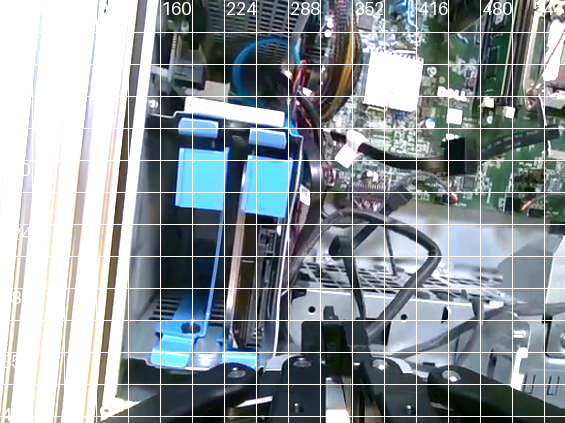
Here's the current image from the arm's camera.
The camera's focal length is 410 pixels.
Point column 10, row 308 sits 32.7 cm from the camera.
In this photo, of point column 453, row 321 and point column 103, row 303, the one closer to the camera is point column 453, row 321.
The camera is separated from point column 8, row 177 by 31.8 cm.
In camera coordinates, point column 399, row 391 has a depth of 10.1 cm.
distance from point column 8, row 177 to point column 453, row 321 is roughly 34.1 cm
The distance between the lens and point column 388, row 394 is 9.9 cm.
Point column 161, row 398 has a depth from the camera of 9.9 cm.
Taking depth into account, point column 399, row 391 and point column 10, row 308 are 33.4 cm apart.
